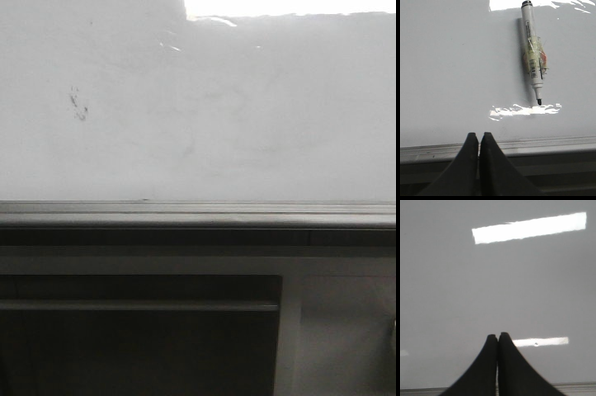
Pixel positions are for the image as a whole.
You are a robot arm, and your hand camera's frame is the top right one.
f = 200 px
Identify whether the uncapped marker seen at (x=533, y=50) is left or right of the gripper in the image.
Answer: right
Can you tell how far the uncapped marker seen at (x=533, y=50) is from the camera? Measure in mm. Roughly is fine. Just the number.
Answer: 251
